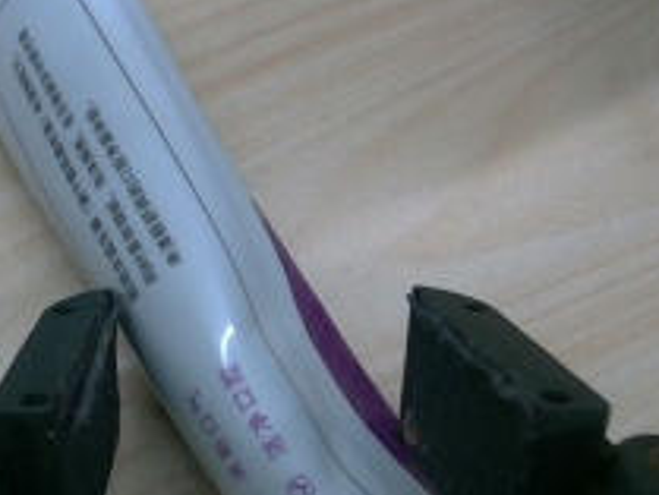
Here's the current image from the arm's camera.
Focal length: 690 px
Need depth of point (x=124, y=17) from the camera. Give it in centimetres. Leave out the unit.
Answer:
9.6
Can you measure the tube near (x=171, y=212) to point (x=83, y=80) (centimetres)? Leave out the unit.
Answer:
2.5
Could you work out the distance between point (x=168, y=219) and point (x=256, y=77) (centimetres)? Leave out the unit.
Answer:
7.0
